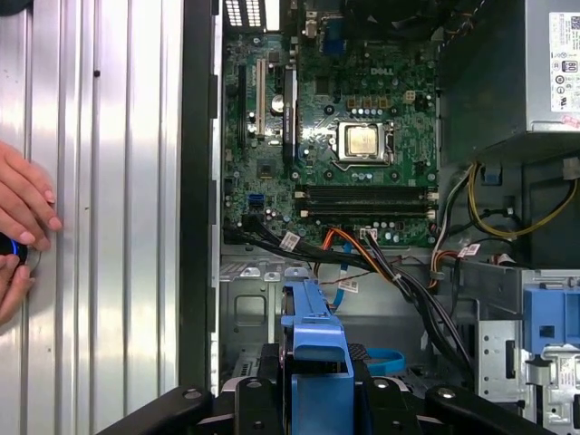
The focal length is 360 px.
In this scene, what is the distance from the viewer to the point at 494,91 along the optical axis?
12.43 inches

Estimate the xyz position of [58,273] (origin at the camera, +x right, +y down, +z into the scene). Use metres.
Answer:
(-0.272, 0.060, 0.420)

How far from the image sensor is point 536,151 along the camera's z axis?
13.34 inches

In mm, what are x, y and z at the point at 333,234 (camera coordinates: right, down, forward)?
(48, 12, 379)

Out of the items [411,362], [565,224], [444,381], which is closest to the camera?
[565,224]

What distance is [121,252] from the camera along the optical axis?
1.386 feet

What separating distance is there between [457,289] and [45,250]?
452 mm

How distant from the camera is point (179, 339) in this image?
0.247 m

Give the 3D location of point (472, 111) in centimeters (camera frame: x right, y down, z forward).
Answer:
(18.3, -11.1, 35.3)

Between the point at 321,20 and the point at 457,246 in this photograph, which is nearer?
the point at 321,20

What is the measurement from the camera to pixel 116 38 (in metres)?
0.429

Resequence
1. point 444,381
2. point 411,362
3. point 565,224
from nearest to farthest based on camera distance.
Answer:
point 565,224, point 444,381, point 411,362

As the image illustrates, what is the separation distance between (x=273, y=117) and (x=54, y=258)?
306 mm

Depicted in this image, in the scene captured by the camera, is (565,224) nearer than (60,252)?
Yes

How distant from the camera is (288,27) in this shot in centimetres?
39.8

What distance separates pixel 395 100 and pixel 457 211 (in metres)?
0.149

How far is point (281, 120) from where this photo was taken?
40.8 centimetres

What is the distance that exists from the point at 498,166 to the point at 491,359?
246 mm

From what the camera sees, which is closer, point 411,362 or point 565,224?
point 565,224

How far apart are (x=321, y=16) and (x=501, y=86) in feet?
0.639

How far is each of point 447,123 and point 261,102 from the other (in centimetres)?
21.4

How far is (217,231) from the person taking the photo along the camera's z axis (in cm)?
25.8

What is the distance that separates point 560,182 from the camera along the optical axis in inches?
14.32
